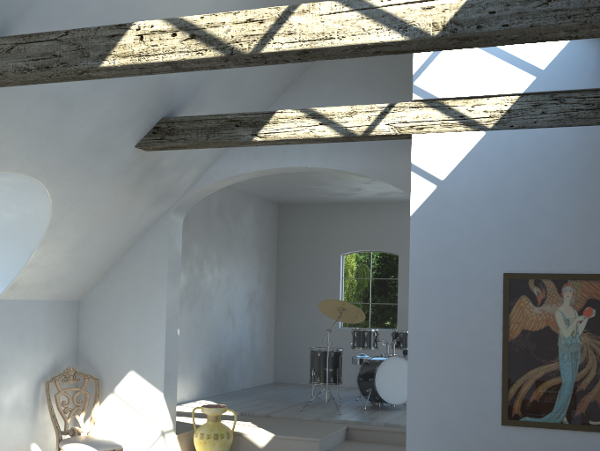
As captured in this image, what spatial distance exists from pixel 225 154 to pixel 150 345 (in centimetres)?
203

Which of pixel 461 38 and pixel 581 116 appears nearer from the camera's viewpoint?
pixel 461 38

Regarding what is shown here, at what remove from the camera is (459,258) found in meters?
5.48

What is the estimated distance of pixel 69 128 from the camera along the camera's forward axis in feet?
19.1

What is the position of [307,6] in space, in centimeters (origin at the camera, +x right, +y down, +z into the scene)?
(4, -108, 393)

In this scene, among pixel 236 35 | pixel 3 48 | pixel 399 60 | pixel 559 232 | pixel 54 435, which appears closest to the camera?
pixel 236 35

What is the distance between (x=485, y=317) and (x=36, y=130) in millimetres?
3406

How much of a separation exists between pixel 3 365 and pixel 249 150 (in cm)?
299

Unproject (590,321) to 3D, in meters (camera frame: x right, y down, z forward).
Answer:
(1.94, 0.64, 5.11)

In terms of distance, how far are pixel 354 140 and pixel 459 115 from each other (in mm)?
846

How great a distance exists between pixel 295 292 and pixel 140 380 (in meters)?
5.26

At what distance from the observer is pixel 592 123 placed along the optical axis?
17.3ft

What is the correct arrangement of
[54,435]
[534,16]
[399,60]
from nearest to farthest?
1. [534,16]
2. [399,60]
3. [54,435]

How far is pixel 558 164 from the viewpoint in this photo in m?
5.30

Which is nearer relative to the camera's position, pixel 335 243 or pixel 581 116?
pixel 581 116

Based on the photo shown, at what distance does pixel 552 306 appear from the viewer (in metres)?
5.21

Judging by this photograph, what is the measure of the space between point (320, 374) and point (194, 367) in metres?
1.69

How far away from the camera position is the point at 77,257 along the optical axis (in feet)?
24.2

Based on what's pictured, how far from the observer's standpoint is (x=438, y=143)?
221 inches

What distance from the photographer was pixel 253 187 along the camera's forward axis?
11109 millimetres

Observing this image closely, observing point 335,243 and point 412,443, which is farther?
point 335,243

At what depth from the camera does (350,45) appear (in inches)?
151

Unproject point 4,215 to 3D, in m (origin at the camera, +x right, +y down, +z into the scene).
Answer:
(-2.49, -0.08, 6.70)
